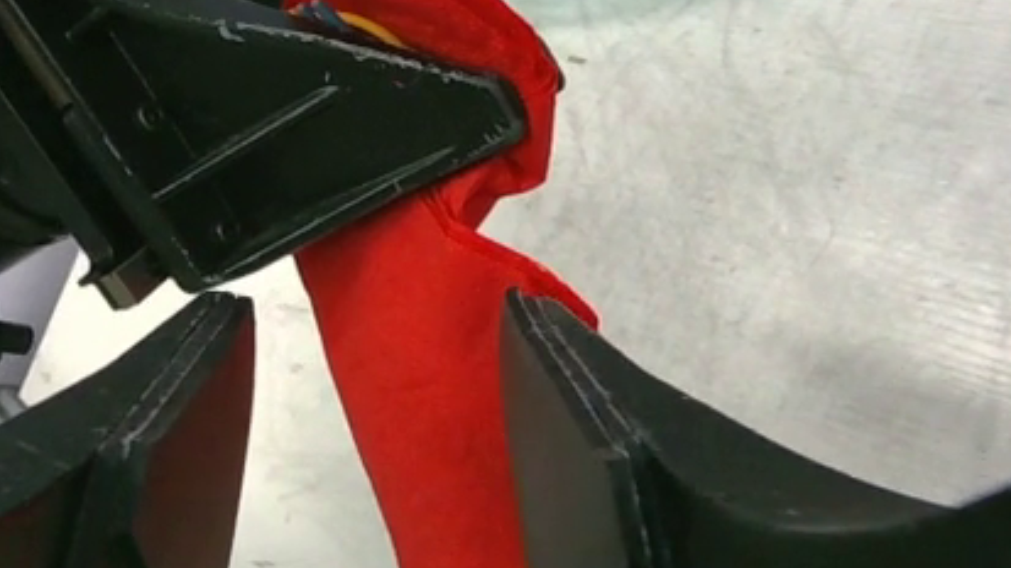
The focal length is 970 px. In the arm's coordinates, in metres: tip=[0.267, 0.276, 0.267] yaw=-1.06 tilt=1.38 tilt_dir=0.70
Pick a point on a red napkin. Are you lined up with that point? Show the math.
Red napkin: at (407, 287)
Spot straight below the gripper: (907, 478)
Error right in the picture ≈ -0.022 m
Error up in the picture ≈ 0.017 m
Picture right, in the arm's axes = (cos(yaw), sin(yaw)) = (cos(-1.06), sin(-1.06)) = (0.489, -0.872)
Picture up, in the arm's axes = (-sin(yaw), cos(yaw)) = (0.872, 0.489)
Move = error right × picture right + error up × picture up = -0.022 × (0.489, -0.872) + 0.017 × (0.872, 0.489) = (0.004, 0.027) m
Target = tip + move = (0.267, 0.276) + (0.004, 0.027) = (0.271, 0.303) m
Distance to move = √(0.004² + 0.027²) = 0.027 m
Lined up (within 0.02 m)? 0.027 ≥ 0.02, so no
